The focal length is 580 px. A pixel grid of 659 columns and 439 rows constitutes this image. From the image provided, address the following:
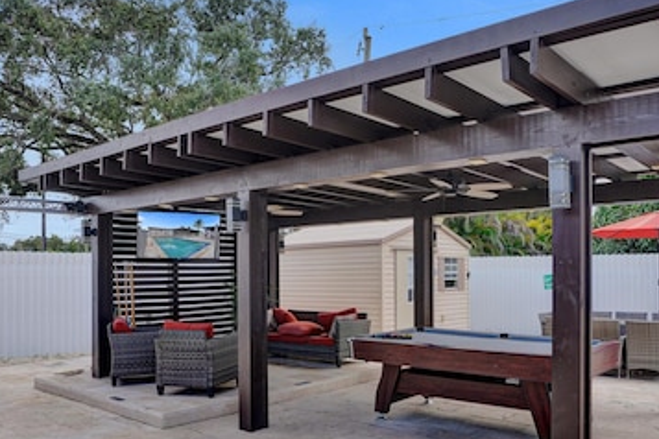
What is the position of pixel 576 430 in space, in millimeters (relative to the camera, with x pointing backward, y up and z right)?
(-3092, -1218, 1426)

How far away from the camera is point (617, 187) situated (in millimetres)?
5935

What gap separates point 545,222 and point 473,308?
768cm

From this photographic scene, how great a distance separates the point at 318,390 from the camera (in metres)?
6.82

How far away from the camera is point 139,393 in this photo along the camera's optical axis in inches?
254

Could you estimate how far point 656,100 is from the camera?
305 cm

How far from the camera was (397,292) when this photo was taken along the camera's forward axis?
1145 centimetres

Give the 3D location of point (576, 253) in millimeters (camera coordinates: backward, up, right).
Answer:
(-3179, -195, 1427)

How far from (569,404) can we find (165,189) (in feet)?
16.0

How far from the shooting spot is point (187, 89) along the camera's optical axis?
14179 mm

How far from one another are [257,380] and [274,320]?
12.0 ft

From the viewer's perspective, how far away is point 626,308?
10.5 meters

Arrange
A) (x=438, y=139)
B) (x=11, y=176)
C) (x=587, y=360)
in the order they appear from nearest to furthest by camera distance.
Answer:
1. (x=587, y=360)
2. (x=438, y=139)
3. (x=11, y=176)

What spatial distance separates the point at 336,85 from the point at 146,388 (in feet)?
15.0

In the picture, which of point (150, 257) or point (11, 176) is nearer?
point (150, 257)

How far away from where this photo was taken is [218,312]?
9.89 m

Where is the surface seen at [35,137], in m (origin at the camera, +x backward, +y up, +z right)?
(-13.99, 1.76, -6.46)

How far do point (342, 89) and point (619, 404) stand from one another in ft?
15.0

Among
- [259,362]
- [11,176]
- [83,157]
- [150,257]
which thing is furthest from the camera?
[11,176]

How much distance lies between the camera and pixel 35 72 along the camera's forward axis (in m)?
14.4

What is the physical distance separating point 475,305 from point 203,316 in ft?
19.3

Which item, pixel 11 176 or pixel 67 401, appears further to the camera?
pixel 11 176

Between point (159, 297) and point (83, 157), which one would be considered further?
point (159, 297)
